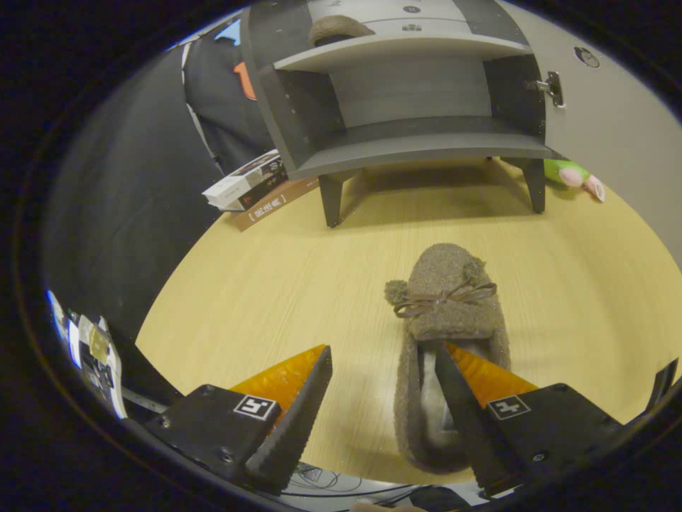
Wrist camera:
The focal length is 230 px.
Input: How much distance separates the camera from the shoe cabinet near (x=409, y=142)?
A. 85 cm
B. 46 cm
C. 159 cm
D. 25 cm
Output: D
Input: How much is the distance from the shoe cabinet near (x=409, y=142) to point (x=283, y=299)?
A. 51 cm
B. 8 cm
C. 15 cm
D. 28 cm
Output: D
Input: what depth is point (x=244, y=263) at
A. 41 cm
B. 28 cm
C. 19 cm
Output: A
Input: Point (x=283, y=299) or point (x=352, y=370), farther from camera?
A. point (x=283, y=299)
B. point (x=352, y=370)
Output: A
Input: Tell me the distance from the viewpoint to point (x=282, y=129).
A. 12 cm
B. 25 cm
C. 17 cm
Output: B
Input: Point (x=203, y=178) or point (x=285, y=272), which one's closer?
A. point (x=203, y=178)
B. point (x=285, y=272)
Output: B
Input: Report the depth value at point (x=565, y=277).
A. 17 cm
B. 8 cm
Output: A
